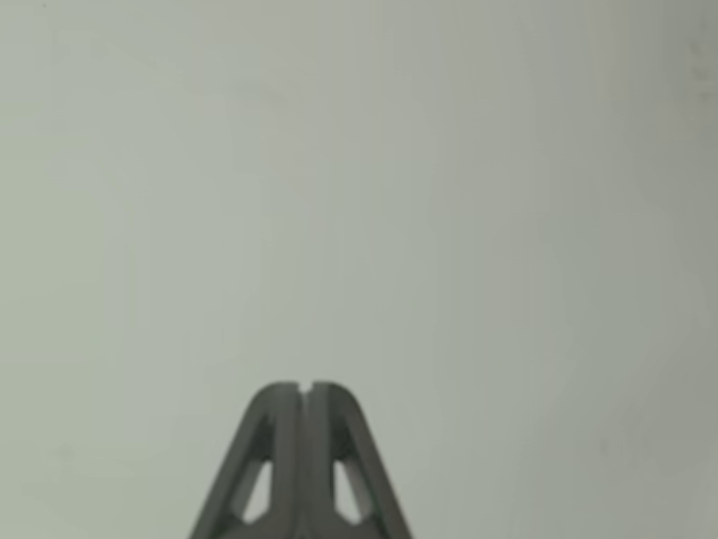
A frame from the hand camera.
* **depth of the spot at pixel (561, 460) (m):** 0.674
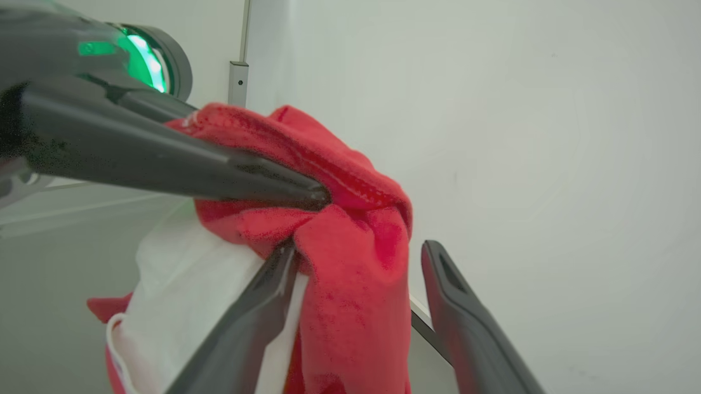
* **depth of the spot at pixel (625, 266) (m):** 0.341
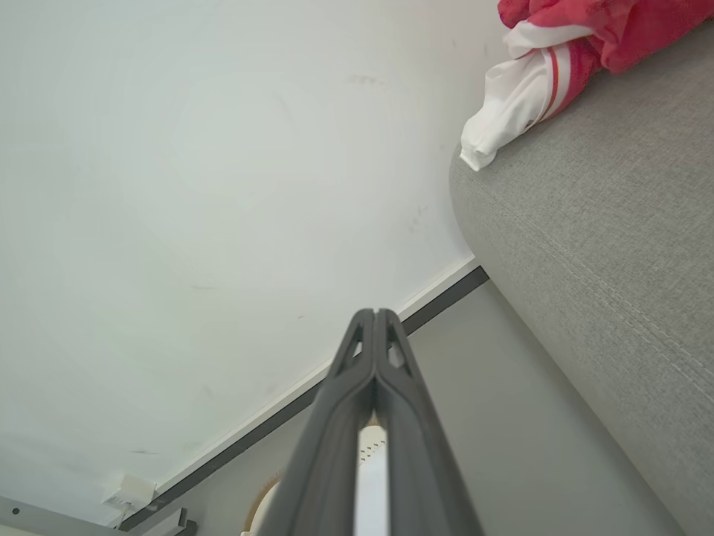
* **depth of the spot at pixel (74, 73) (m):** 0.481
